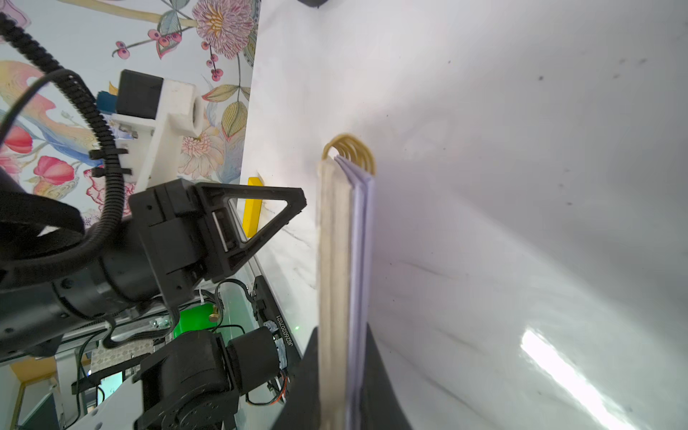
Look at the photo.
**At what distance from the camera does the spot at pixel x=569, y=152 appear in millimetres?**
97 mm

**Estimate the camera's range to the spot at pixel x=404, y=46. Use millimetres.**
155 mm

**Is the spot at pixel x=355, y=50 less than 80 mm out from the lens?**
no

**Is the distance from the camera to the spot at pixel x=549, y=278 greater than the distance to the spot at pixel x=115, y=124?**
no

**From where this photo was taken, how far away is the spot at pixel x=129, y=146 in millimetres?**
154 mm

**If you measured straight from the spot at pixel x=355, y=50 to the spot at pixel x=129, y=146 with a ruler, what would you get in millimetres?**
172 mm

